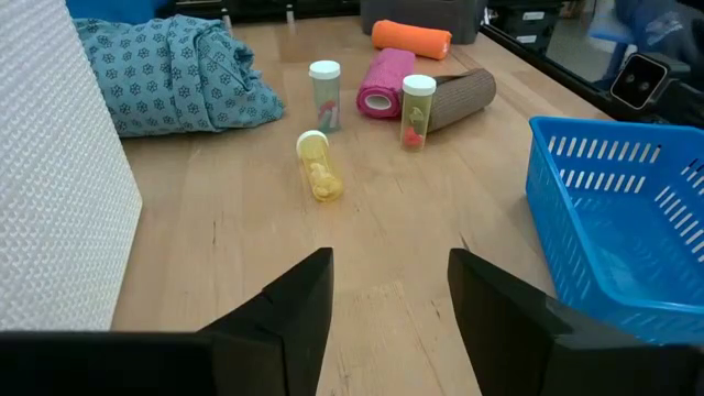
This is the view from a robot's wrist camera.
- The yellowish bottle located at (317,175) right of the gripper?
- No
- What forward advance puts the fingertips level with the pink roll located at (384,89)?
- Estimated 28.3 cm.
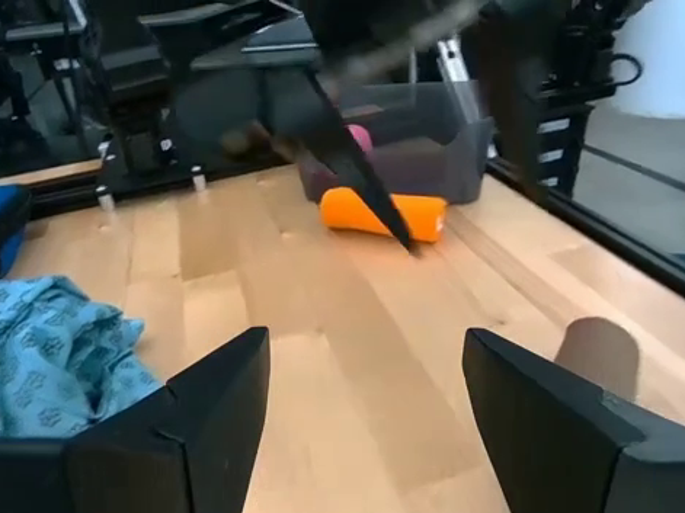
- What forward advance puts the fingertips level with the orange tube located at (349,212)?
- Estimated 33.3 cm.
